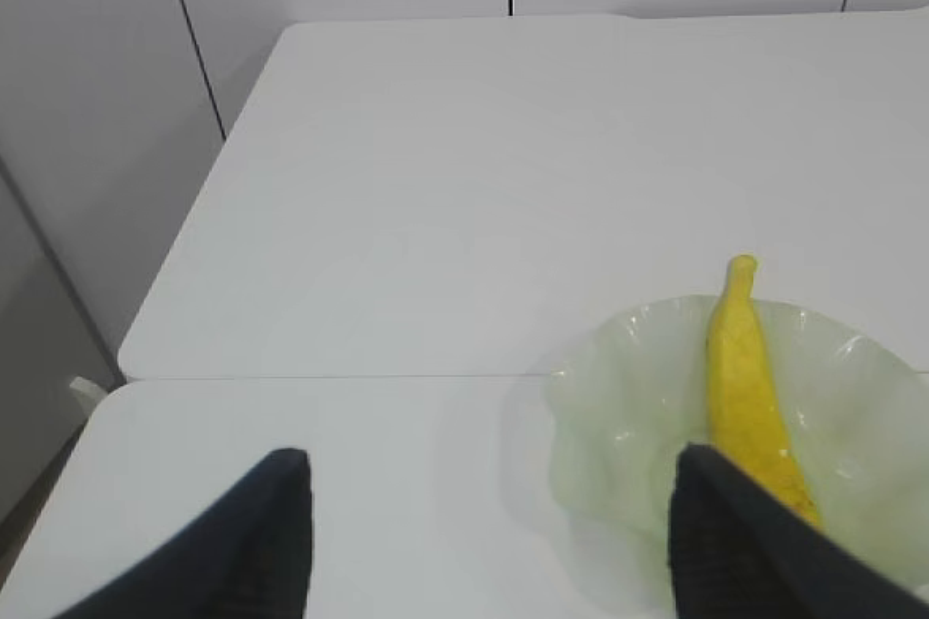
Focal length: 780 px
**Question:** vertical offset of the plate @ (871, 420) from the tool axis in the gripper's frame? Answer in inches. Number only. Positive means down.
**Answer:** 6.0

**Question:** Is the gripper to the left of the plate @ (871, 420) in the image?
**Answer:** Yes

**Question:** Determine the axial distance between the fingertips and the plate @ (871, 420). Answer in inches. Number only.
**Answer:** 11.4

